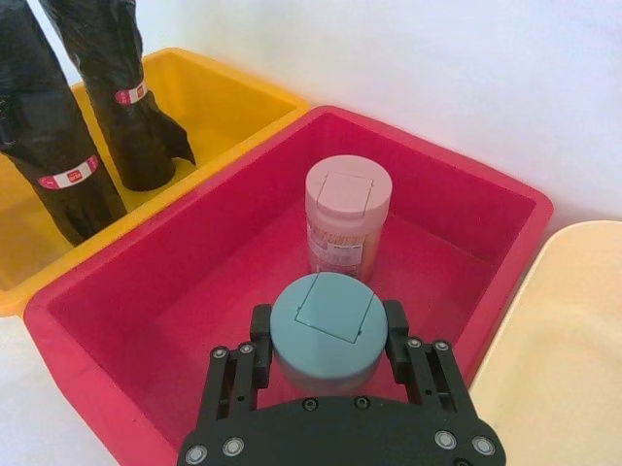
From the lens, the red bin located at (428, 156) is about 25.9 centimetres away.
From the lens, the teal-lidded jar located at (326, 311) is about 15.7 centimetres away.
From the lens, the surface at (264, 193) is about 27.6 centimetres away.
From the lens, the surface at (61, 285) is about 18.3 centimetres away.
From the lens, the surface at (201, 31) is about 35.8 centimetres away.
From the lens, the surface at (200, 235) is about 24.1 centimetres away.
